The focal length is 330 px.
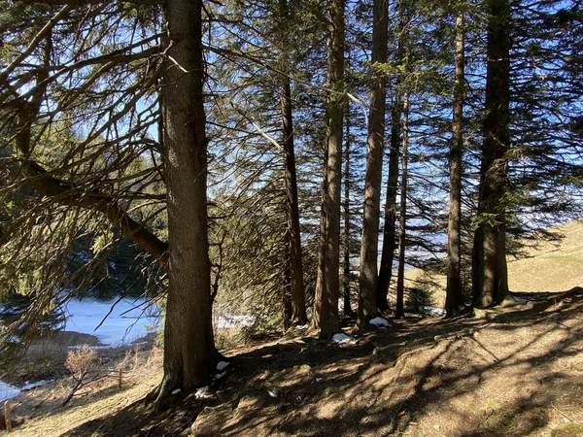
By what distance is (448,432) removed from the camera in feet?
8.68

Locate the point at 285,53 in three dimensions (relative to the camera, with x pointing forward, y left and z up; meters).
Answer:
(5.89, 0.11, 2.93)

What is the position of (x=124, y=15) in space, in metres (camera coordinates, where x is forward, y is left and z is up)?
(5.03, 2.53, 3.10)

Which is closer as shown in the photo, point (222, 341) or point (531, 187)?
point (531, 187)

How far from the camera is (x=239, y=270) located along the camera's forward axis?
891 centimetres

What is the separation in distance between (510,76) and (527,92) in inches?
30.0

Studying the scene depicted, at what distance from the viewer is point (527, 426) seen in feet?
8.12

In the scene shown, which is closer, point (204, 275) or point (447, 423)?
point (447, 423)

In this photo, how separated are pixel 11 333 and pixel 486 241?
8.49 m

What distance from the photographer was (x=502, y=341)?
12.5 feet

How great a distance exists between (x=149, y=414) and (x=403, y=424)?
3395 mm

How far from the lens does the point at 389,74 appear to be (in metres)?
4.52

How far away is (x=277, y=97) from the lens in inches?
362

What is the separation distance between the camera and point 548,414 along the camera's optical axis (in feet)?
8.24

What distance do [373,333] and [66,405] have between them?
1119 cm

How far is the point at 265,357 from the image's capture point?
5.43 meters

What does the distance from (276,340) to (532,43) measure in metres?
8.07

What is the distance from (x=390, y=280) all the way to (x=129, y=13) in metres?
10.4

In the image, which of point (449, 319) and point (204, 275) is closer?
point (204, 275)

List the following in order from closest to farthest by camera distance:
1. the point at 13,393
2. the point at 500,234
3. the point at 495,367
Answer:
the point at 495,367
the point at 500,234
the point at 13,393

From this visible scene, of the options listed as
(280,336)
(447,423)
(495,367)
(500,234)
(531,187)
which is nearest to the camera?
(447,423)

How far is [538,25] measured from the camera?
20.0ft

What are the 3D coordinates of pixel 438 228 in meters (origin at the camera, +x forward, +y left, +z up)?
(11.45, -5.10, -0.35)
